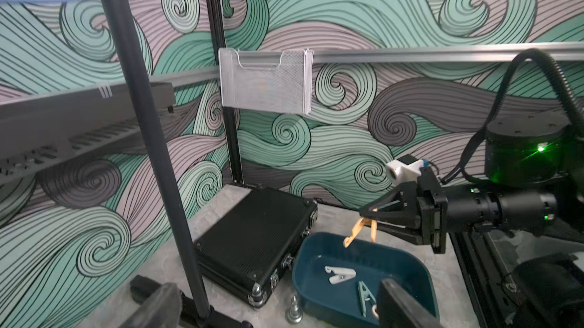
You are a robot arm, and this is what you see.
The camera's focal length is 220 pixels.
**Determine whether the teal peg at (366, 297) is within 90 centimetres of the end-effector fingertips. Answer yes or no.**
yes

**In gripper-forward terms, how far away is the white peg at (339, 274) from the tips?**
26.5 centimetres

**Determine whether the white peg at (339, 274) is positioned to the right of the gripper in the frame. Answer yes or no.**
yes

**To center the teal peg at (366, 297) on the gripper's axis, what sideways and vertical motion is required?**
17.6 centimetres to the right, 33.3 centimetres down

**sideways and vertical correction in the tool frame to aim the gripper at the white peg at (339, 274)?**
13.6 centimetres to the right, 33.3 centimetres down

